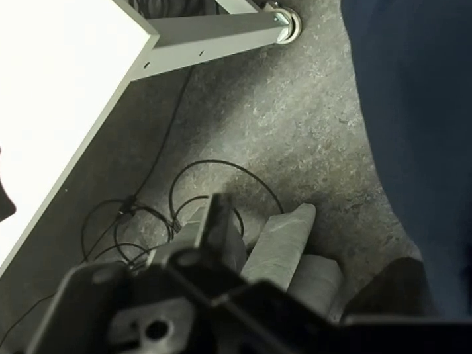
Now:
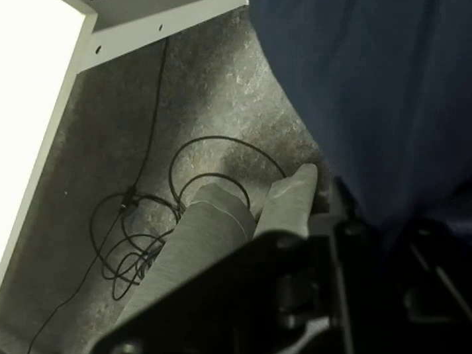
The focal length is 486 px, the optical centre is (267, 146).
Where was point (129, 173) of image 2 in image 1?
[132, 181]
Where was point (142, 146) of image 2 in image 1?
[150, 158]
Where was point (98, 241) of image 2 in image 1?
[87, 243]
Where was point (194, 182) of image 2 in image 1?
[193, 202]
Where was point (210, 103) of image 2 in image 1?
[224, 129]
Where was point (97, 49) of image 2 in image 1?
[146, 64]
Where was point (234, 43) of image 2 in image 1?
[258, 76]
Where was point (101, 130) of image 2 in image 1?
[113, 135]
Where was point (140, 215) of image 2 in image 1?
[133, 225]
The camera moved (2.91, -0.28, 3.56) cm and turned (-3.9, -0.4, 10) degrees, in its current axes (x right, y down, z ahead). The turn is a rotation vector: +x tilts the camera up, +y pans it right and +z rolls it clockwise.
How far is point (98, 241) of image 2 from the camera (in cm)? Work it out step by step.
Match in image 1: (87, 243)
Lens distortion: small
With the camera's turn undone = (87, 243) rotated by (3.9, 0.4, -10) degrees = (110, 238)
Parallax in x = 110 - 98 = 12 px
Pixels from centre = 110 - 267 = -157 px
Depth = (focal length · move right - pixels from centre · move ahead) / parallax = (486 · 2.91 - (-157) · 3.56) / 12 = (1414.26 - (-558.92)) / 12 = 1973.18 / 12 = 164.4 cm
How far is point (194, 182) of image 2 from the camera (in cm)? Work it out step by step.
Match in image 1: (193, 202)
Lens distortion: small
With the camera's turn undone = (193, 202) rotated by (3.9, 0.4, -10) degrees = (205, 180)
Parallax in x = 205 - 194 = 11 px
Pixels from centre = 205 - 267 = -62 px
Depth = (focal length · move right - pixels from centre · move ahead) / parallax = (486 · 2.91 - (-62) · 3.56) / 11 = (1414.26 - (-220.72)) / 11 = 1634.98 / 11 = 148.6 cm
